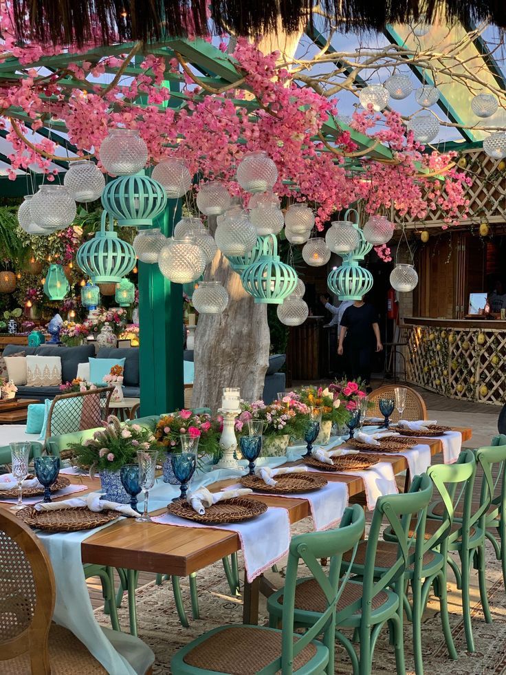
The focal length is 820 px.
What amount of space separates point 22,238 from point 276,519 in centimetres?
943

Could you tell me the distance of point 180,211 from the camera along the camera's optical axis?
15.2 feet

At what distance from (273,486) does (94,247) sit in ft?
4.25

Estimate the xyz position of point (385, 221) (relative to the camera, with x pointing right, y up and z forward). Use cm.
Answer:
(69, 60, 425)

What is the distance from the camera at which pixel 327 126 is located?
12.8 feet

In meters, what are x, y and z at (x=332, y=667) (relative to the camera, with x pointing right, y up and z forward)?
(0.21, -0.86, 2.13)

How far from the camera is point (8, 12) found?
1594mm

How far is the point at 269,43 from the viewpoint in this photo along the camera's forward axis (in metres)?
3.67

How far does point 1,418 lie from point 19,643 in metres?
5.26

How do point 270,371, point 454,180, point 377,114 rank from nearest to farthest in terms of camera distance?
1. point 377,114
2. point 270,371
3. point 454,180

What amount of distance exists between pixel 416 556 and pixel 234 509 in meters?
0.66

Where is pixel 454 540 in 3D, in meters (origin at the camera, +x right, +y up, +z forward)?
(0.74, -0.74, 3.01)

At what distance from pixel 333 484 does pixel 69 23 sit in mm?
1681

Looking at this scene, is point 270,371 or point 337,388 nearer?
point 337,388

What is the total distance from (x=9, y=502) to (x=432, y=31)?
3.98 metres

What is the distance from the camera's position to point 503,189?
9.77 meters

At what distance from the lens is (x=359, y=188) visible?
14.9ft

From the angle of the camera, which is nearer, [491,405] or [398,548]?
[398,548]

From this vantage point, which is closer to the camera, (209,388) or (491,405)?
(209,388)

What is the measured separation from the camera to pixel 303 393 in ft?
11.3

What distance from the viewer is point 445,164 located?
4.75 meters

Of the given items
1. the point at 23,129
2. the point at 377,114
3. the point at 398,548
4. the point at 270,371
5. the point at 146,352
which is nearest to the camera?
the point at 398,548

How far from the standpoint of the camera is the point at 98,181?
2971 mm
